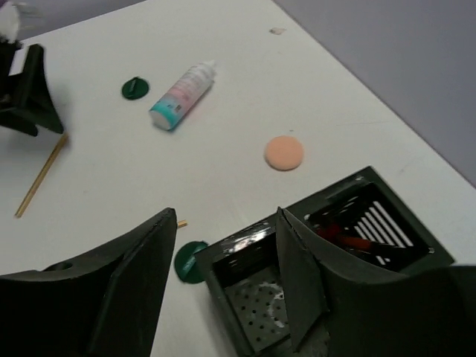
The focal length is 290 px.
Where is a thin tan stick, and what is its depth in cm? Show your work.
Position in the image: (63, 139)
Opposite edges: (16, 217), (66, 134)
Size in pixels = √((66 - 16)² + (217 - 134)²) = 97 px
Physical size ≈ 15.3 cm
Distance from the camera = focal length · physical size / size in pixels = 290 · 15.3 / 97 = 45.7 cm
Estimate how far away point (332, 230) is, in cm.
30.7
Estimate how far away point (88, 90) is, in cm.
54.1
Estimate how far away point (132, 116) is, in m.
0.503
